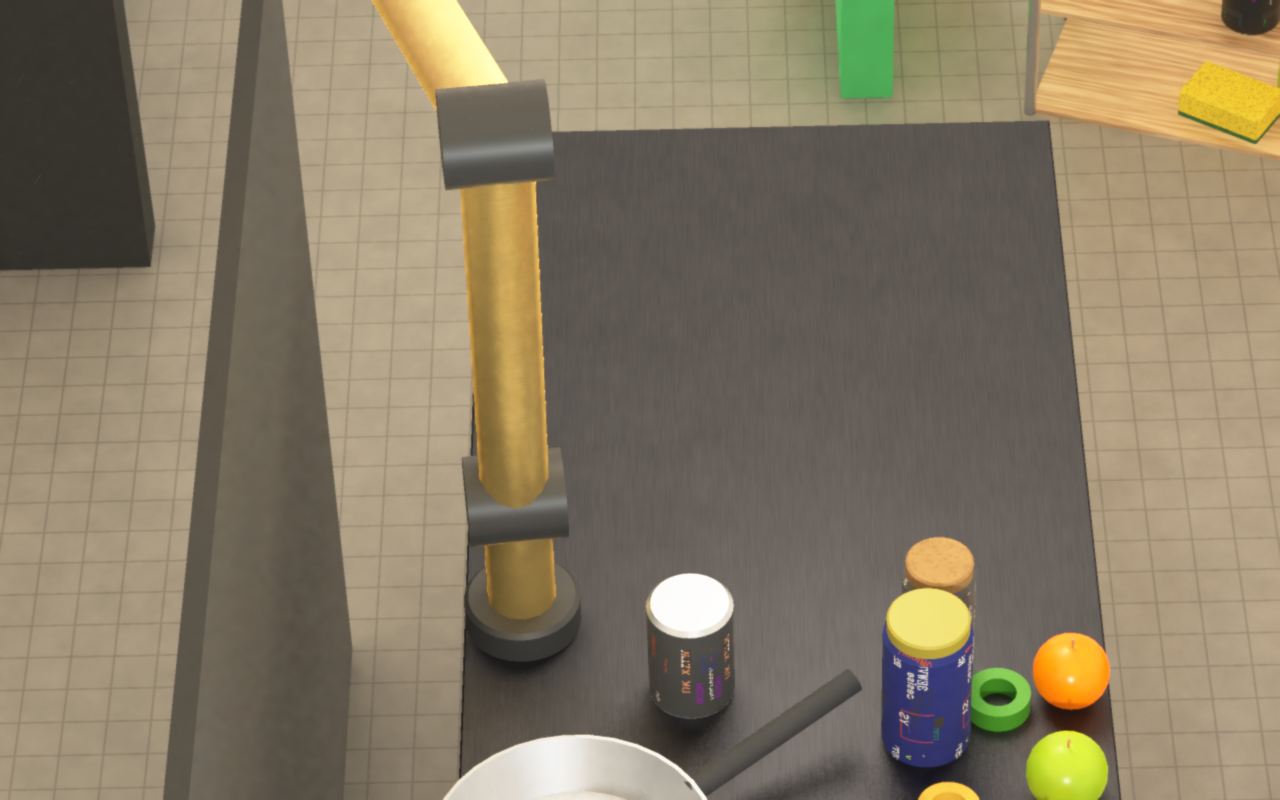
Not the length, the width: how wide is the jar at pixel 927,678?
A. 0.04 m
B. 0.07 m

B. 0.07 m

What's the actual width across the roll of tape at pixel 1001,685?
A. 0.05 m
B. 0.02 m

A. 0.05 m

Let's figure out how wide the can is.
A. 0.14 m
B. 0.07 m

B. 0.07 m

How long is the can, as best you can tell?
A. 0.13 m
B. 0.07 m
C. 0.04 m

A. 0.13 m

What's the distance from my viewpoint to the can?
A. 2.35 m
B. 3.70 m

B. 3.70 m

